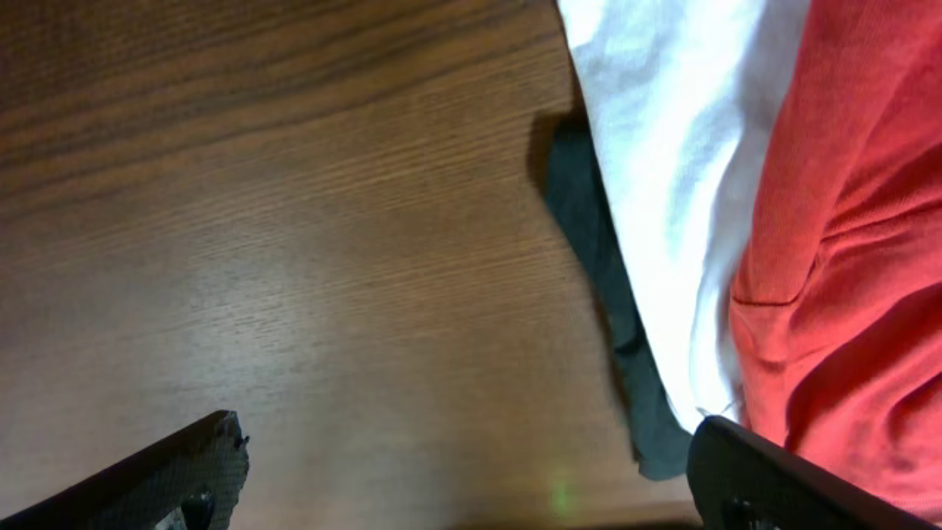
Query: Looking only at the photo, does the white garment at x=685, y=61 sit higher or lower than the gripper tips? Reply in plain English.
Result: In the photo, the white garment at x=685, y=61 appears higher than the gripper tips.
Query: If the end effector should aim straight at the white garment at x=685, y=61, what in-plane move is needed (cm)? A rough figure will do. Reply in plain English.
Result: 6 cm right and 7 cm up in the tool frame.
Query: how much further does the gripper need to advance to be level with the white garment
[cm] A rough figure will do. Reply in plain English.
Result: Close to 8 cm.
